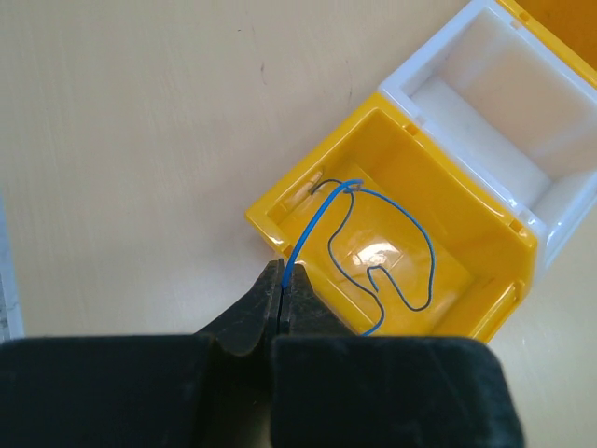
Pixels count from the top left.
Which is farther out, the spot at pixel (277, 33) or the spot at pixel (415, 322)?
The spot at pixel (277, 33)
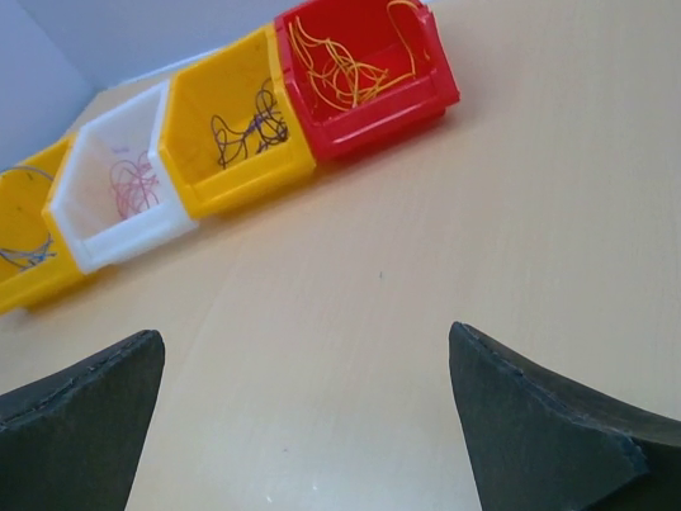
Which is farther out, the spot at pixel (166, 51) or the spot at pixel (70, 251)?
The spot at pixel (166, 51)
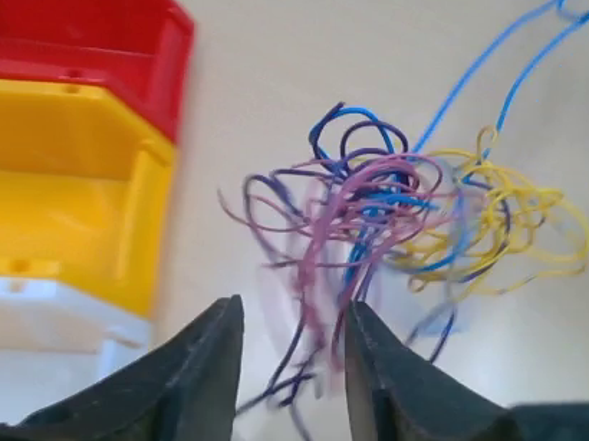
Which is farther out, the spot at pixel (158, 150) or the spot at pixel (250, 25)?
The spot at pixel (250, 25)
